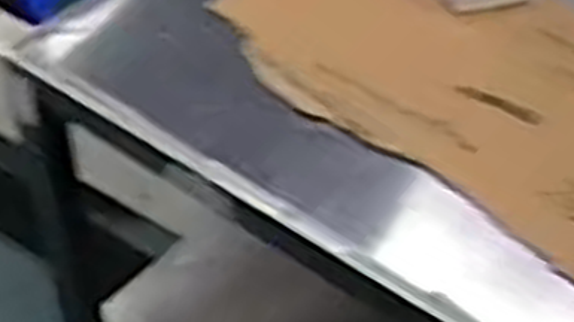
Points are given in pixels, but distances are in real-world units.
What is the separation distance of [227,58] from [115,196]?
2.695ft

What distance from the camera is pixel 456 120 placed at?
1.040 metres

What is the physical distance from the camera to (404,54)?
43.23 inches

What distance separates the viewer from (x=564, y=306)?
88.8 cm

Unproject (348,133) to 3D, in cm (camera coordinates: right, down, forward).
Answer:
(5.4, -2.5, 104.6)

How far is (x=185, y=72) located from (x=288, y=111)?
0.101 m

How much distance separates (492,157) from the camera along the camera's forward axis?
3.304 ft

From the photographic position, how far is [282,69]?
1.101 m

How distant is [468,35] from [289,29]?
0.172 metres

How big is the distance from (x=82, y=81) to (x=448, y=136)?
0.331 m

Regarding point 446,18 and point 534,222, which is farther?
point 446,18

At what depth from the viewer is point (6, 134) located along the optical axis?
2.046 metres

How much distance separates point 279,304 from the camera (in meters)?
1.277

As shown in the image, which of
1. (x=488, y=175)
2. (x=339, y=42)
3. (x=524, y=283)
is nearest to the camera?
(x=524, y=283)

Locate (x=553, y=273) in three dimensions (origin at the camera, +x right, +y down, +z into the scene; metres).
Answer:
(0.209, 0.088, 0.914)

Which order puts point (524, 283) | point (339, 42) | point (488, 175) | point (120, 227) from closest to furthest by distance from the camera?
point (524, 283)
point (488, 175)
point (339, 42)
point (120, 227)

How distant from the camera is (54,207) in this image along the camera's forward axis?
2.101 m

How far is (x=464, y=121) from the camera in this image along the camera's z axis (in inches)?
40.89

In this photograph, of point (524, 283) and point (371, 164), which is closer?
point (524, 283)

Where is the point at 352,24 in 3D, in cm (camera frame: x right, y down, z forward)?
(6.3, -13.0, 112.2)

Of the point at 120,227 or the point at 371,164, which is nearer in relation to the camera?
the point at 371,164

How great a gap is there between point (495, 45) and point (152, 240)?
0.982 meters

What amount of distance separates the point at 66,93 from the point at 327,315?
38.1 centimetres
